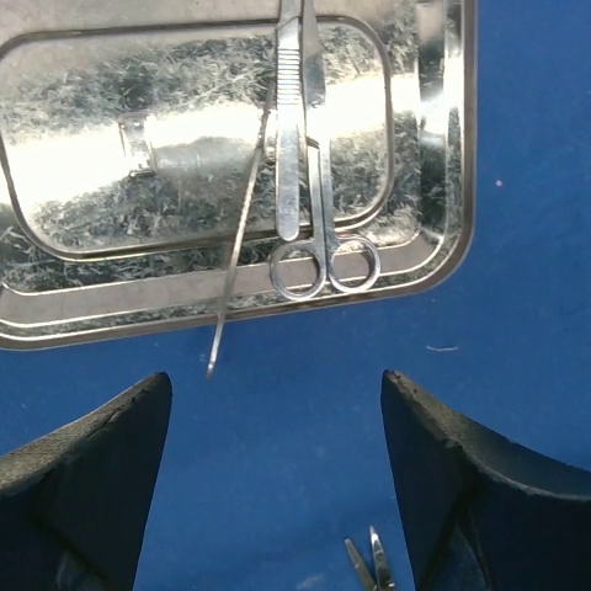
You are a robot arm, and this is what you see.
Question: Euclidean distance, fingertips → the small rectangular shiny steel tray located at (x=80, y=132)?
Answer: Around 0.138 meters to the small rectangular shiny steel tray located at (x=80, y=132).

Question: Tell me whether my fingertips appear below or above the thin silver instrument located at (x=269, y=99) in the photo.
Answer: The fingertips appear below the thin silver instrument located at (x=269, y=99) in the photo.

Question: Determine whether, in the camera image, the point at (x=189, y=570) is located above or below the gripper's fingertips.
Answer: In the camera image, the point at (x=189, y=570) is below the gripper's fingertips.

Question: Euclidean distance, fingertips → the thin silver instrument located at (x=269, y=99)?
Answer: Around 0.129 meters to the thin silver instrument located at (x=269, y=99).

